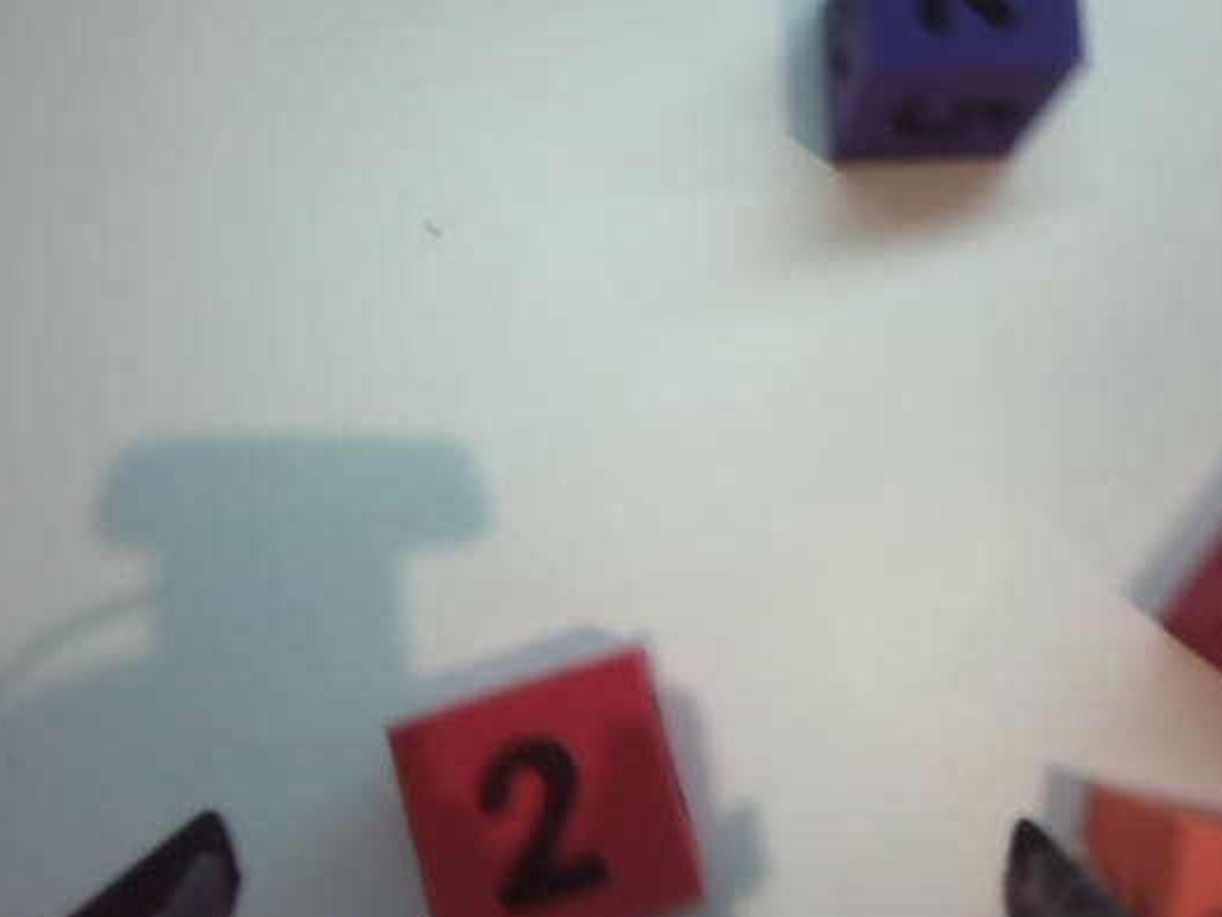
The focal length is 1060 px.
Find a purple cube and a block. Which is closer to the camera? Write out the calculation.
Purple cube: at (954, 10), depth ≈ 23.8 cm
Block: at (549, 827), depth ≈ 20.6 cm
Comparison: 20.6 < 23.8
Closer to the camera: block
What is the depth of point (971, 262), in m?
0.28
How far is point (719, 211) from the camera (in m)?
0.28
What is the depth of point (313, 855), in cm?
25.0
